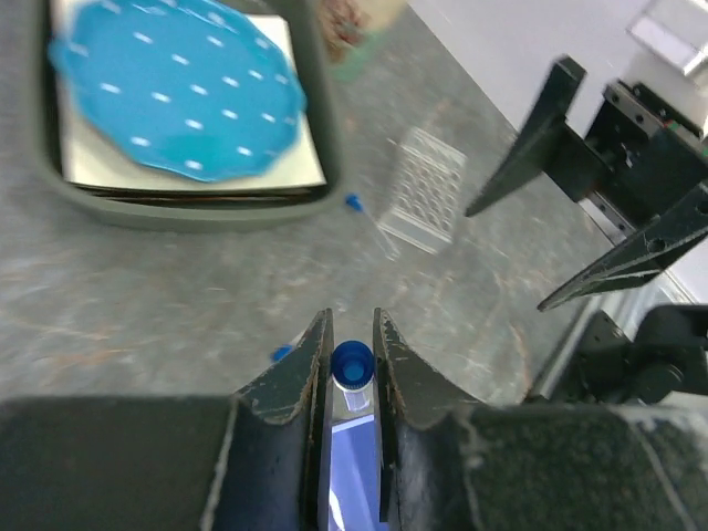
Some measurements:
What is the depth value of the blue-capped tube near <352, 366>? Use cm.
12.3 centimetres
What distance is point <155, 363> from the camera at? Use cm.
33.4 centimetres
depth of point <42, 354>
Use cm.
30.5 centimetres
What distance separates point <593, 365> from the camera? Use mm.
500 millimetres
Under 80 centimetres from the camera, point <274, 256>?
yes
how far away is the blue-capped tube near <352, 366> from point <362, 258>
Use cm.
33.4 centimetres
